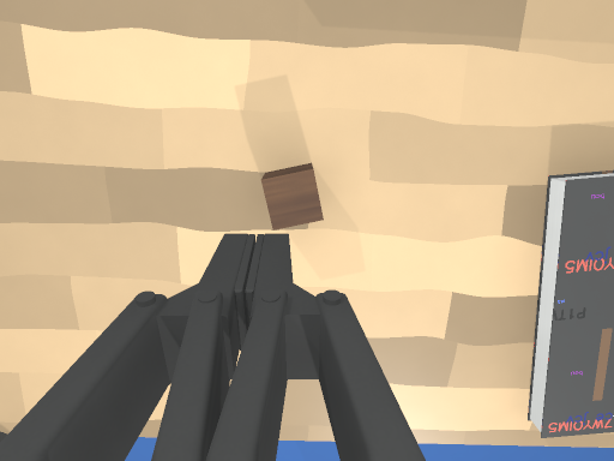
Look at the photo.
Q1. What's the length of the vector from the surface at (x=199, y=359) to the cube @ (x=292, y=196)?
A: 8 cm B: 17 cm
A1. B

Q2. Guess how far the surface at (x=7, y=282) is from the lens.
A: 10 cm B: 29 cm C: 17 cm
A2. B

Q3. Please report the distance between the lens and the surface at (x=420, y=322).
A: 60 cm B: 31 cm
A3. B

